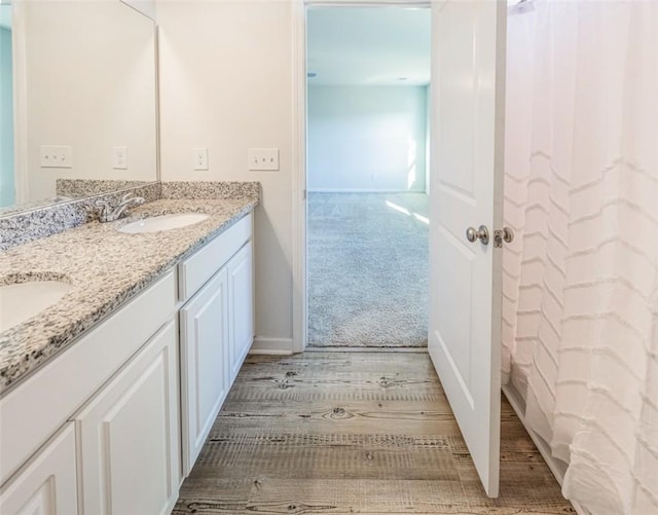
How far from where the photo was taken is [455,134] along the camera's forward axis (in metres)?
2.21

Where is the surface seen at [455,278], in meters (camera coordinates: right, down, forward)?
(0.49, 0.08, 2.25)

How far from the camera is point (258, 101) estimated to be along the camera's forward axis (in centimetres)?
293

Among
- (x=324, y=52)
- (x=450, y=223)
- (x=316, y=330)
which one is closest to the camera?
(x=450, y=223)

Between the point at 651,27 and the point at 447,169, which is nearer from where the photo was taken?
the point at 651,27

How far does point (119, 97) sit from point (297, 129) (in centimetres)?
86

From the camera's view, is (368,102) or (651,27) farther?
(368,102)

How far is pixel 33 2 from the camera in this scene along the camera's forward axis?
69.6 inches

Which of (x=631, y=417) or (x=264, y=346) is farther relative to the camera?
(x=264, y=346)

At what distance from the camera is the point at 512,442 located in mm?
2186

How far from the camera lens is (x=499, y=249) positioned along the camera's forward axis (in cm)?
169

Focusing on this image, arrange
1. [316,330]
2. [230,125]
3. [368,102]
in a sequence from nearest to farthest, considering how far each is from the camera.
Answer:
[230,125] < [316,330] < [368,102]

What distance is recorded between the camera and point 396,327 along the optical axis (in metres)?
3.55

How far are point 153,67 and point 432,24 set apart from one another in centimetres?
136

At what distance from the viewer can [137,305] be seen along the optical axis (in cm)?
129

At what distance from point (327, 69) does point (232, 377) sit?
834 centimetres

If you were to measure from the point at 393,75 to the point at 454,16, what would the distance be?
29.1 ft

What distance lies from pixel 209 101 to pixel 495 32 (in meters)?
1.68

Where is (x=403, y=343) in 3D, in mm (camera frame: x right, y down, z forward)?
(422, 489, 3273)

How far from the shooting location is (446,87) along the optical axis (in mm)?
2373

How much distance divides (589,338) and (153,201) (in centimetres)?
207

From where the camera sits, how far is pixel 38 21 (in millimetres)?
1817

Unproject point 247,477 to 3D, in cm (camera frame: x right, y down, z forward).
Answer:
(-28, 74, 195)
